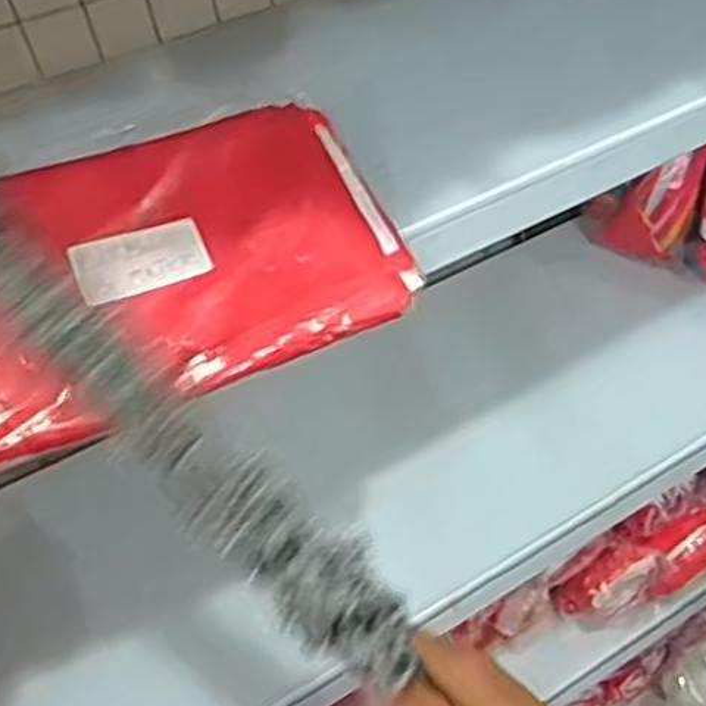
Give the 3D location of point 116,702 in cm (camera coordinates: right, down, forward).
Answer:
(-17.9, 27.0, 75.4)

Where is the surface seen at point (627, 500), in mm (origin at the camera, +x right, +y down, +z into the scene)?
(266, 144, 871)

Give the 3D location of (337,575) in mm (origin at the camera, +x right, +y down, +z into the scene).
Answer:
(-6, 103, 437)

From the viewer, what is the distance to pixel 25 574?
0.85 m

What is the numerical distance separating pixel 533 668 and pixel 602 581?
0.463ft

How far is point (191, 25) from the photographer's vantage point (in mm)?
786

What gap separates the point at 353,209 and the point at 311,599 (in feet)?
0.69

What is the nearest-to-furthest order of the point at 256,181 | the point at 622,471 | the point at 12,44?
1. the point at 256,181
2. the point at 12,44
3. the point at 622,471

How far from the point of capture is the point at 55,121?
0.66 metres

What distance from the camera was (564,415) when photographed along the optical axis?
0.89 meters

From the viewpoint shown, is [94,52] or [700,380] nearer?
[94,52]

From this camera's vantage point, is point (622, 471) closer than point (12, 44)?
No

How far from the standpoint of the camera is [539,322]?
925mm

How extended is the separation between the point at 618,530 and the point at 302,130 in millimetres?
645

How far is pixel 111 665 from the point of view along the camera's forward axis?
779 millimetres

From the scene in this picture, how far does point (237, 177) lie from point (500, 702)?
302 mm

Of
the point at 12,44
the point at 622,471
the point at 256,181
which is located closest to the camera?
the point at 256,181

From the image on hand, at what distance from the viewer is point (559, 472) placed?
0.87m

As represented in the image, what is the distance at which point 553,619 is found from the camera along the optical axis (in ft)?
3.43

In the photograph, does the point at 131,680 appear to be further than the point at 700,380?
No

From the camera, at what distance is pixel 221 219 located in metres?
0.50

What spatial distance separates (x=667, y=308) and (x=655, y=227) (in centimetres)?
8.6

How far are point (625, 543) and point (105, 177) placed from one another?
2.352ft
